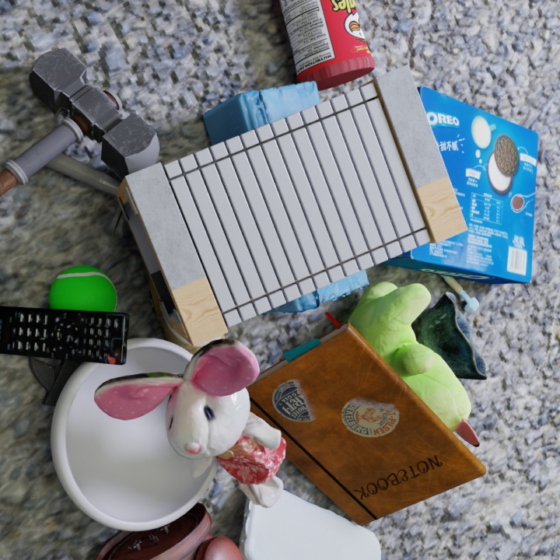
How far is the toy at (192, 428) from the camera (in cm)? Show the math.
Edge pixels: (104, 382), (276, 502)
Physical span across the view ~ 18.6 cm
Span in pixels = sqrt((276 - 104)**2 + (502 - 382)**2) = 210 px
Focal length ~ 710 px
Depth = focal length * physical span / span in pixels = 710 * 18.6 / 210 = 62.9 cm
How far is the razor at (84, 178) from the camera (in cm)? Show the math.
Edge pixels: (51, 158), (123, 233)
Physical span across the view ~ 10.3 cm
Span in pixels = sqrt((123 - 51)**2 + (233 - 158)**2) = 104 px
Depth = focal length * physical span / span in pixels = 710 * 10.3 / 104 = 70.3 cm
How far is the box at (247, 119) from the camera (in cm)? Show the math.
Edge pixels: (255, 90), (314, 308)
Physical span across the view ~ 24.3 cm
Span in pixels = sqrt((314 - 255)**2 + (308 - 90)**2) = 226 px
Depth = focal length * physical span / span in pixels = 710 * 24.3 / 226 = 76.3 cm
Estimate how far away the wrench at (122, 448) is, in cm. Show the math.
Edge pixels: (78, 368), (181, 513)
Physical span across the view ~ 18.2 cm
Span in pixels = sqrt((181 - 78)**2 + (513 - 368)**2) = 178 px
Depth = focal length * physical span / span in pixels = 710 * 18.2 / 178 = 72.6 cm
